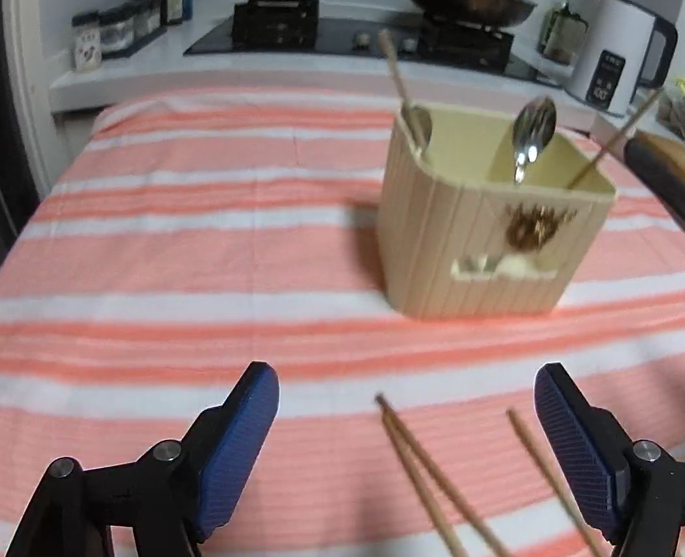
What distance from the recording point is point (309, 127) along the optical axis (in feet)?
1.723

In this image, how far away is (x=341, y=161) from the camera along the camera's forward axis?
463 millimetres

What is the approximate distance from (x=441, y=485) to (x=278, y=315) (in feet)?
0.544

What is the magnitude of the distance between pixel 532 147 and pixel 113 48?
75.7 centimetres

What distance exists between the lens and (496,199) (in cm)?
22.9

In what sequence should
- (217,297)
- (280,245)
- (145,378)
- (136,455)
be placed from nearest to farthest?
(136,455), (145,378), (217,297), (280,245)

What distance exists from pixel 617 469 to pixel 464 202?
19.1 cm

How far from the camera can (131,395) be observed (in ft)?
0.791

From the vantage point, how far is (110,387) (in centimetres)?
24.2

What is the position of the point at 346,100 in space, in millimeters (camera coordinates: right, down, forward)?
(0, -258, 550)

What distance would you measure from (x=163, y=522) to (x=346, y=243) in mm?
315

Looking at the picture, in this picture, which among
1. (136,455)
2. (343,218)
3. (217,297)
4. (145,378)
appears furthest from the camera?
(343,218)

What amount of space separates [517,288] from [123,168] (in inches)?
17.73

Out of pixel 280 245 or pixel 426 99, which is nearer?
pixel 280 245

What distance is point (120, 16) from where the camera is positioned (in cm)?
56.9

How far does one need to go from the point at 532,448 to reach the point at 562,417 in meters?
0.177

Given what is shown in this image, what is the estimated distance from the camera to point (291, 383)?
0.262 m

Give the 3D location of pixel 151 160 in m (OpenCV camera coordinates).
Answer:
(-0.239, -0.139, 0.444)

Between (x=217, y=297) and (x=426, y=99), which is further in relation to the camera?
(x=426, y=99)

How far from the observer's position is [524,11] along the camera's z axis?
67.5cm

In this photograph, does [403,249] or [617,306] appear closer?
[403,249]

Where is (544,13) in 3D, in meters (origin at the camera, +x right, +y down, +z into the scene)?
(0.605, -0.842, 0.955)

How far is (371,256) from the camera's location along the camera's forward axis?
1.156ft
